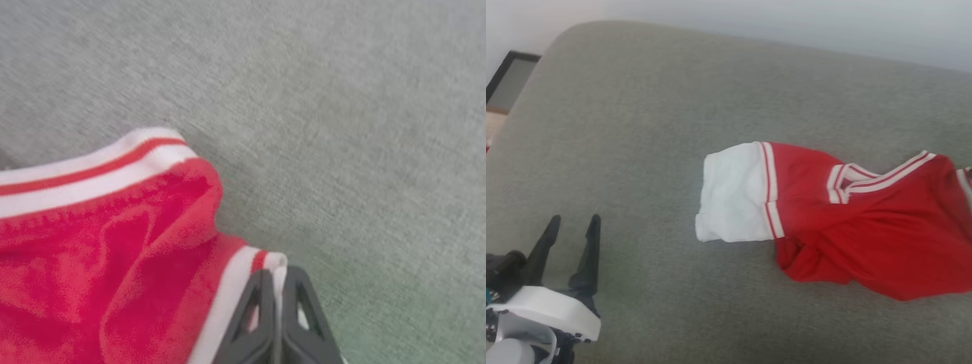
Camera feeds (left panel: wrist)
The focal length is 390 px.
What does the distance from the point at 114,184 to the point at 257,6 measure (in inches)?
4.55

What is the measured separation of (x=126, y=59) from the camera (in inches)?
7.01

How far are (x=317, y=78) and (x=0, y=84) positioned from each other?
136mm

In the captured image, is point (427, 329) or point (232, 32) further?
point (232, 32)

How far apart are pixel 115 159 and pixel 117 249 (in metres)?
0.033

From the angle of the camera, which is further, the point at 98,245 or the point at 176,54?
the point at 176,54

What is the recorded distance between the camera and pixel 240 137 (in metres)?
0.164

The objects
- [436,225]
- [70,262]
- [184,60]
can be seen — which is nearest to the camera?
[70,262]

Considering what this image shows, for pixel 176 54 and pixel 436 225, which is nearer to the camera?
pixel 436 225

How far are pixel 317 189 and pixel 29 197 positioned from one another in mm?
102

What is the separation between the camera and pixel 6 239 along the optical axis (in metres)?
0.122

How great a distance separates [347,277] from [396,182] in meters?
0.046

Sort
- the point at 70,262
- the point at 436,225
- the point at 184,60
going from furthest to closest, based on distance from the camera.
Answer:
the point at 184,60 → the point at 436,225 → the point at 70,262

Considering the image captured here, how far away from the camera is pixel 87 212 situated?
0.128 metres

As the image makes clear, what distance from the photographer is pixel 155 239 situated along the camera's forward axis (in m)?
0.123

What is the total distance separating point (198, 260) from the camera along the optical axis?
0.415 feet

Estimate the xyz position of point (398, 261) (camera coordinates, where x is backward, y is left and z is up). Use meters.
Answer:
(-0.146, -0.060, -0.031)

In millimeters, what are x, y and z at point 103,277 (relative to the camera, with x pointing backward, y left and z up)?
(-121, 43, -30)

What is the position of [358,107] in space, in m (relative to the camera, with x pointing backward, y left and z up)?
(-0.172, -0.051, 0.033)

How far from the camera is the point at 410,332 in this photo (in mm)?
136

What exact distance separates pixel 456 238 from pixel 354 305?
0.051 m

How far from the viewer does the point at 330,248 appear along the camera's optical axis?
14.7cm

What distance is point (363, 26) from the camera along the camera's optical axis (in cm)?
19.2
